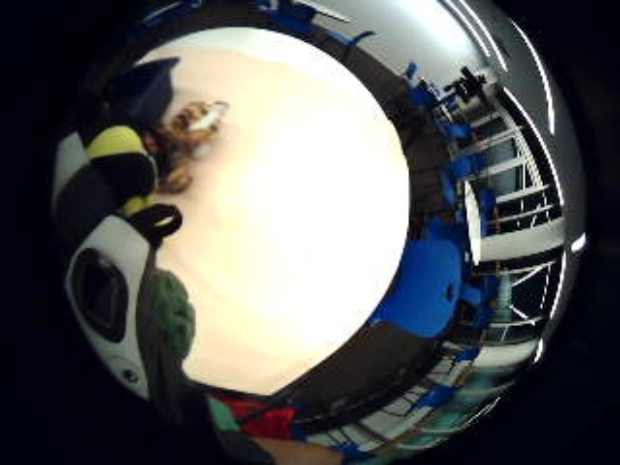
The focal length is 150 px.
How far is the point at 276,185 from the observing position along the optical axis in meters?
0.249

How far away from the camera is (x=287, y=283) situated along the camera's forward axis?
0.245 meters

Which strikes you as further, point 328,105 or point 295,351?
point 328,105

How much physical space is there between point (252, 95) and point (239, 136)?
116 mm

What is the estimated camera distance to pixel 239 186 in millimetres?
221

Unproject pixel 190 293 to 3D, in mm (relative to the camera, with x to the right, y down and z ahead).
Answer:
(-197, 111, 172)

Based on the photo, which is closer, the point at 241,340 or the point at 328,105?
the point at 241,340

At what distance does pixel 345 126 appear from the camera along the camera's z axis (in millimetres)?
341

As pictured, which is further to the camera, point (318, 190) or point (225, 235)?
point (318, 190)

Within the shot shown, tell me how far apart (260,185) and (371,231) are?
270mm

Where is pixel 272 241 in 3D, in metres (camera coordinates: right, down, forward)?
(-0.071, 0.029, 0.239)

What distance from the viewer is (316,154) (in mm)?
292

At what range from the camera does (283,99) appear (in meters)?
0.263

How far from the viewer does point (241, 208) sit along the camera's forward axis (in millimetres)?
221

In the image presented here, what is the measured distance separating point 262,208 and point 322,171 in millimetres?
146

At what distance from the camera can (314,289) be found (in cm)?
26.7

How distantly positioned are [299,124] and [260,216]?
0.214 m

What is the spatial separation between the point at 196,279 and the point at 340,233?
0.906ft

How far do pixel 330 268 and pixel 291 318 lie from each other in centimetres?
12.3

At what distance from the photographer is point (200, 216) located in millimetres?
191

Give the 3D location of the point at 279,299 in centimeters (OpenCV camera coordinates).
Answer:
(-6.1, 13.3, 23.6)
